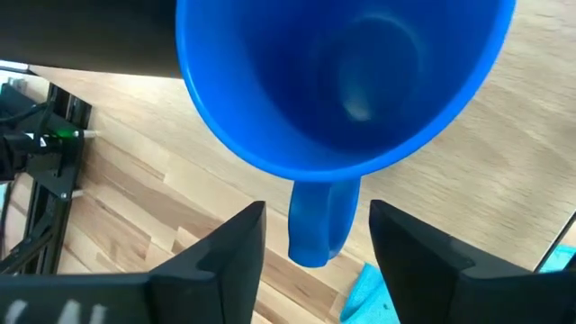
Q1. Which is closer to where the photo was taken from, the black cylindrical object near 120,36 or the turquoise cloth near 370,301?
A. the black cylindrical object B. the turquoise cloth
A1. A.

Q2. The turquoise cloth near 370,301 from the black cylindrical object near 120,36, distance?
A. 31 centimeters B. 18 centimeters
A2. A.

